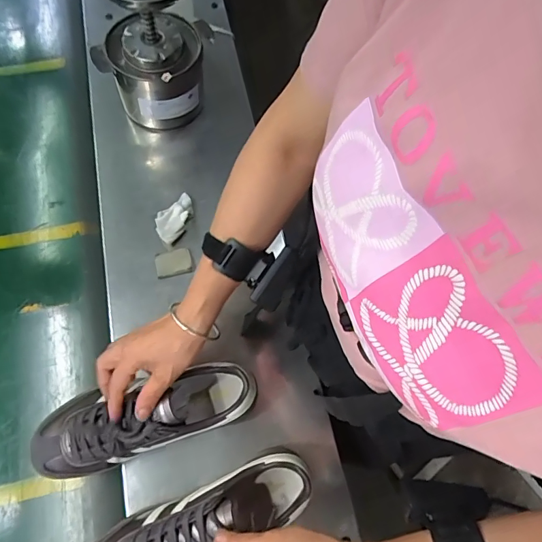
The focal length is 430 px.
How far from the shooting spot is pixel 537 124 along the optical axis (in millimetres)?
189

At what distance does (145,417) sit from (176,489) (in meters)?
0.15

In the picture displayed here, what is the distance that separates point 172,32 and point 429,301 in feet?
1.98

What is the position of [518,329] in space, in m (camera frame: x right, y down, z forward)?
(0.121, 0.029, 0.215)

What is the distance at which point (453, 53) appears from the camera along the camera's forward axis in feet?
0.70

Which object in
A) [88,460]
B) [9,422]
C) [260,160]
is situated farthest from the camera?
[9,422]

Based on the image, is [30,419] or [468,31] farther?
[30,419]

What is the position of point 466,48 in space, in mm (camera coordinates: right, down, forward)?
(93, -107, 208)

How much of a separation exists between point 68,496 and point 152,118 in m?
0.56

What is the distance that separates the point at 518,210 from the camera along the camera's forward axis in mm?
201

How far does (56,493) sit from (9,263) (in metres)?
0.34

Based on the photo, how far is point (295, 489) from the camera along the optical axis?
0.51m

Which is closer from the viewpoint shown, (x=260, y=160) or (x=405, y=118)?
(x=405, y=118)

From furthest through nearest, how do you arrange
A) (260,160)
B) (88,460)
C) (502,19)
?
(88,460) → (260,160) → (502,19)

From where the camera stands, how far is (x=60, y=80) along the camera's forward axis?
2.843ft

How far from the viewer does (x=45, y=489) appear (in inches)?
21.32

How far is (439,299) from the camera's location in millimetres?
245

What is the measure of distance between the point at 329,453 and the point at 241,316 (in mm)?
215

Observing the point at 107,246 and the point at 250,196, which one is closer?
the point at 250,196

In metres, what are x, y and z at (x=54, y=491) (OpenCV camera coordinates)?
(-0.274, 0.279, 0.541)

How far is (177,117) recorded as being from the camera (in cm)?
70.5

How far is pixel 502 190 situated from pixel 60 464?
52.0cm

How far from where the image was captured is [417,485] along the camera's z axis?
0.40 m
